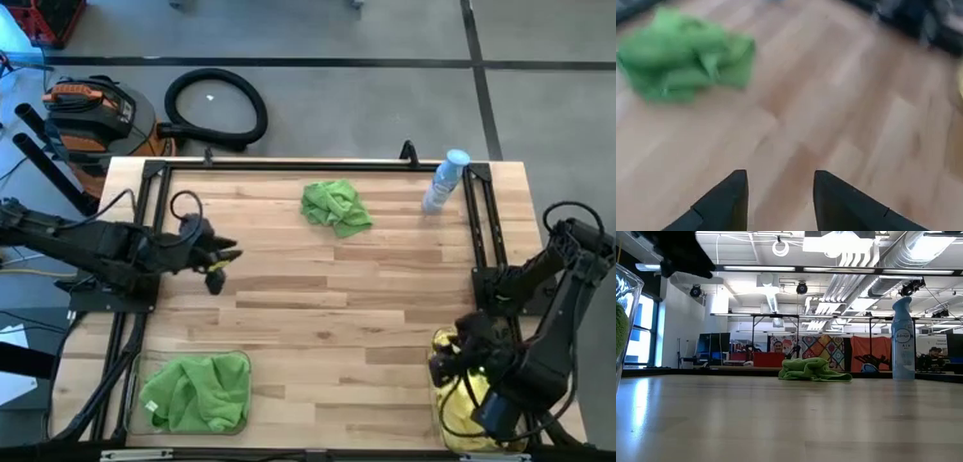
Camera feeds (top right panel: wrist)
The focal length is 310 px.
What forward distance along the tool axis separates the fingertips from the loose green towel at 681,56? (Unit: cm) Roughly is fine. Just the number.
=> 30
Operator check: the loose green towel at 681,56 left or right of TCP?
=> left
